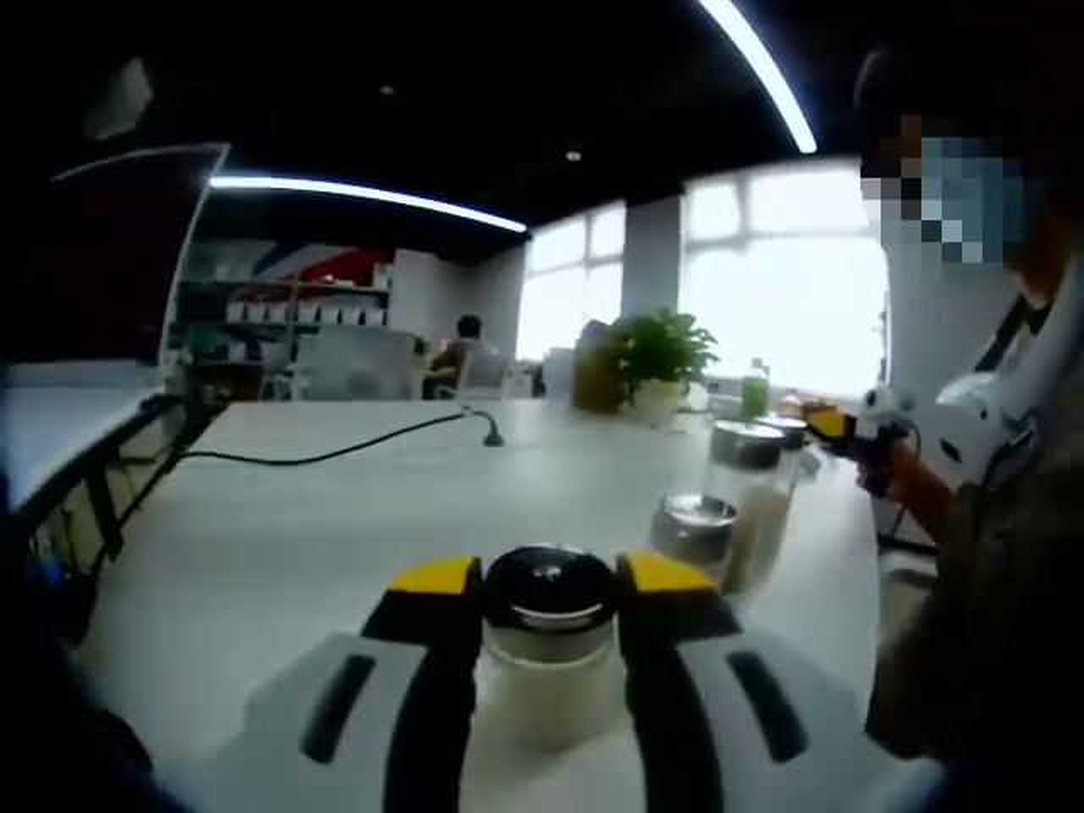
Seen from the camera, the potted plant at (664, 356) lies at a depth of 1048 mm.
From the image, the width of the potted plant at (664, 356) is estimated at 309 mm.
